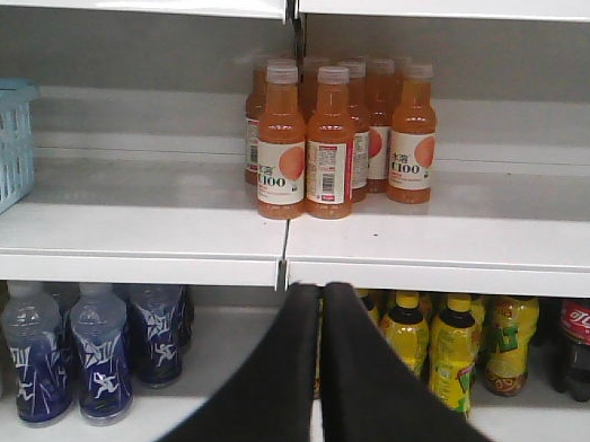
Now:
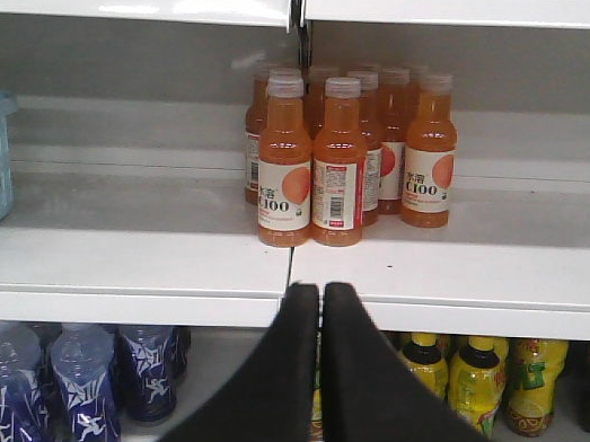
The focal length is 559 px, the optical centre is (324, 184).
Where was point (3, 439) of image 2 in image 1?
[26, 396]
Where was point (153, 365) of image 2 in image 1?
[162, 331]
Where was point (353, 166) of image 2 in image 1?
[343, 145]
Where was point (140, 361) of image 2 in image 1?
[150, 327]
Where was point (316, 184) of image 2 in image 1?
[309, 162]
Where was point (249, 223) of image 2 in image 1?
[249, 200]
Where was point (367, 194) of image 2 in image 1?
[356, 172]
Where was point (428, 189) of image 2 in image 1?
[411, 169]
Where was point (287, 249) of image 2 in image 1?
[283, 221]
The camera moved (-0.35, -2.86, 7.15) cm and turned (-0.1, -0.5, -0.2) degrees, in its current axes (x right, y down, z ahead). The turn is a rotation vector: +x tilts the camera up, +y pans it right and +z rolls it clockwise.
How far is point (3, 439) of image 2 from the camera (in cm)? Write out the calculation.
In image 1: (26, 396)
Lens distortion: small
Corrected for the turn = (26, 396) rotated by (0.1, 0.5, 0.2) degrees = (32, 393)
Shift in y = 393 − 439 = -46 px
Pixels from centre = 393 − 184 = 209 px
Depth = (focal length × move down − pixels from centre × move ahead) / shift = (559 × (-2.86) − 209 × 7.15) / (-46) = (-1598.74 − 1494.35) / (-46) = -3093.09 / (-46) = 67.2 cm
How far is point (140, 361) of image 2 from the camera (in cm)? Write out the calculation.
In image 1: (150, 327)
Lens distortion: small
Corrected for the turn = (150, 327) rotated by (0.1, 0.5, 0.2) degrees = (155, 325)
Shift in y = 325 − 361 = -36 px
Pixels from centre = 325 − 184 = 141 px
Depth = (focal length × move down − pixels from centre × move ahead) / shift = (559 × (-2.86) − 141 × 7.15) / (-36) = (-1598.74 − 1008.15) / (-36) = -2606.89 / (-36) = 72.4 cm
